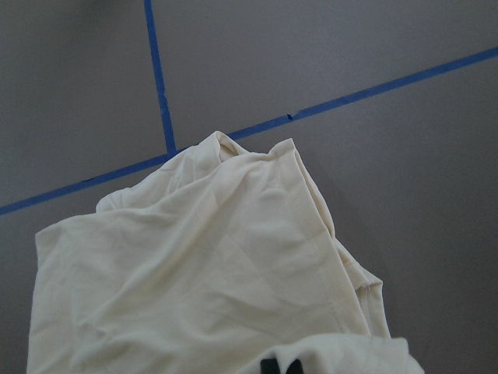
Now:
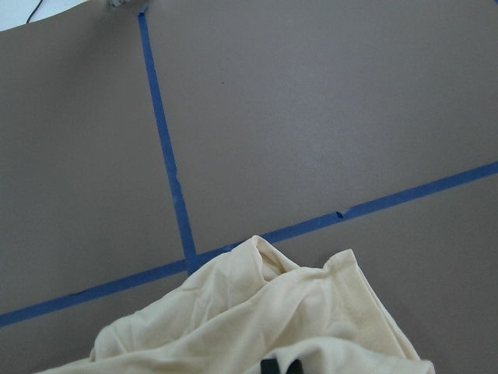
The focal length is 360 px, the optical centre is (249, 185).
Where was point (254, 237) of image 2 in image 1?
[216, 132]
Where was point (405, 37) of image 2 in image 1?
out of view
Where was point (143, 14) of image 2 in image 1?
out of view
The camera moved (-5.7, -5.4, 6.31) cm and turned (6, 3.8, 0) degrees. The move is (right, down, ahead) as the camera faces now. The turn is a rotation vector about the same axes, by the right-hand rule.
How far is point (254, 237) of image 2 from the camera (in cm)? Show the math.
Match in image 1: (216, 132)
Lens distortion: small
With the camera's turn undone = (216, 132) rotated by (-6, -3.8, 0) degrees = (192, 170)
Shift in y = 170 − 237 = -67 px
Pixels from centre = 170 − 185 = -15 px
Depth = (focal length × move down − pixels from centre × move ahead) / shift = (360 × (-5.4) − (-15) × 6.31) / (-67) = (-1944 − (-94.65)) / (-67) = -1849.35 / (-67) = 27.6 cm
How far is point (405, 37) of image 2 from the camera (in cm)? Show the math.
Match in image 1: out of view, so can't triangulate
Depth by eye ≈ 38.8 cm
